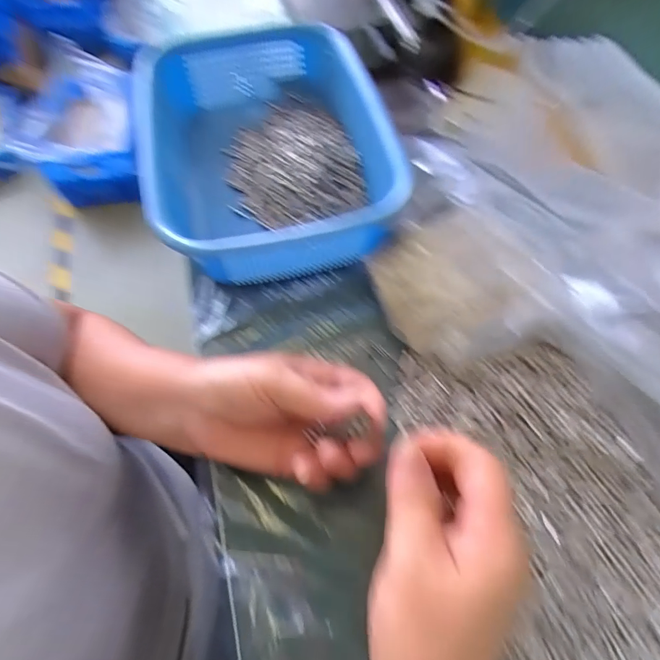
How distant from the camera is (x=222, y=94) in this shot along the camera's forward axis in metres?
0.475

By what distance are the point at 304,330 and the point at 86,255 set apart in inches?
53.55

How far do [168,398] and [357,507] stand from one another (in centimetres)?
14.7

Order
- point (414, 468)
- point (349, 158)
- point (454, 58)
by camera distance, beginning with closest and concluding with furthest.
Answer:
point (414, 468)
point (349, 158)
point (454, 58)

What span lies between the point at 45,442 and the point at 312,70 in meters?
0.447

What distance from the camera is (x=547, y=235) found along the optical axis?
300mm

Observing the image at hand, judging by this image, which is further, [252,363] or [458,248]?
[458,248]

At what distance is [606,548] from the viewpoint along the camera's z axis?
26.0cm

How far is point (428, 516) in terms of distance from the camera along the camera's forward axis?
0.191 m

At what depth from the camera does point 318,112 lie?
1.479 ft

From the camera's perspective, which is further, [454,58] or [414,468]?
[454,58]

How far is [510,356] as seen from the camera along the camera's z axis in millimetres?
314

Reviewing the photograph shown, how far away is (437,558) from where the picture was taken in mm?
178

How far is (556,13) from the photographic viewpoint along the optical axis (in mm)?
505

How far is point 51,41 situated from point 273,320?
5.605 feet

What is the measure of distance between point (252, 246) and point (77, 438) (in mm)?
171

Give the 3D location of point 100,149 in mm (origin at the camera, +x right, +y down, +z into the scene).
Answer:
(-714, -561, 1262)

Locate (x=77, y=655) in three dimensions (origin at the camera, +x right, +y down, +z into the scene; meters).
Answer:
(-0.127, 0.164, 0.205)

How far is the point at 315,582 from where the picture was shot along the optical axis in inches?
9.92

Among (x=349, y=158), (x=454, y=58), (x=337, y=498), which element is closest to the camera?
(x=337, y=498)

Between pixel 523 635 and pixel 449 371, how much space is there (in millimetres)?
167

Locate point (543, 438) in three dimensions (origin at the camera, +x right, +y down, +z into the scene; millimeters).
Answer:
(148, 76, 283)

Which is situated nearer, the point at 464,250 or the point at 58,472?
the point at 58,472
